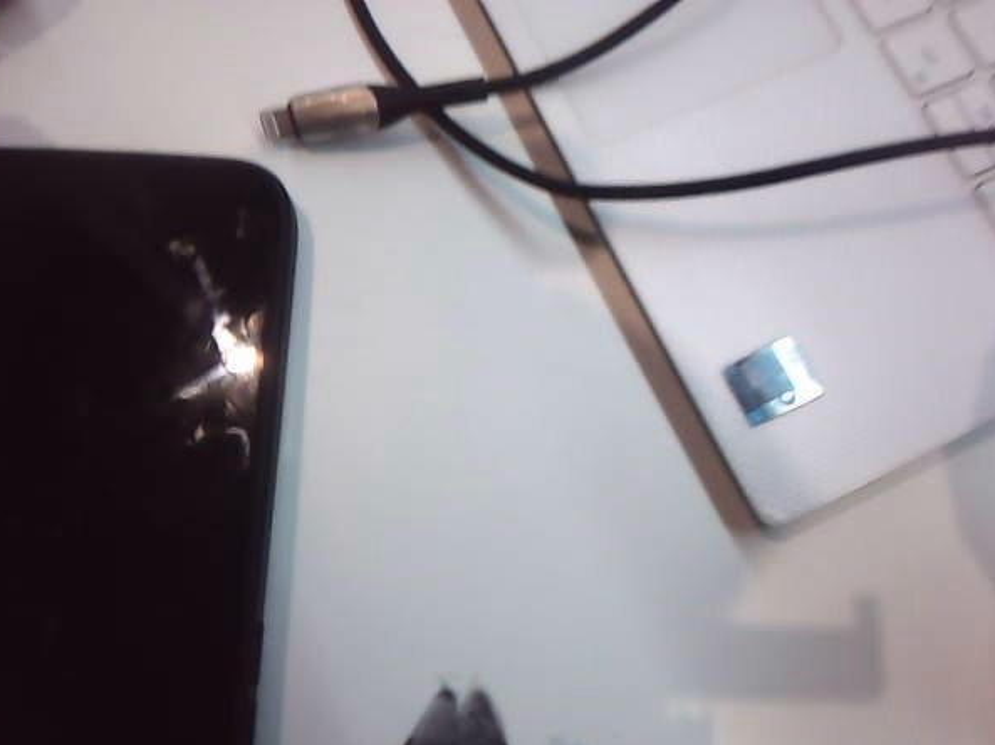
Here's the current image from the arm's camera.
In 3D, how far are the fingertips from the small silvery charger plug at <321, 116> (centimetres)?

13.0 cm

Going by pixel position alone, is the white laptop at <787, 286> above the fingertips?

yes

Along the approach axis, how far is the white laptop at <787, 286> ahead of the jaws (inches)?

3.8 in

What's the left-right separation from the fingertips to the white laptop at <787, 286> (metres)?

right 0.064 m

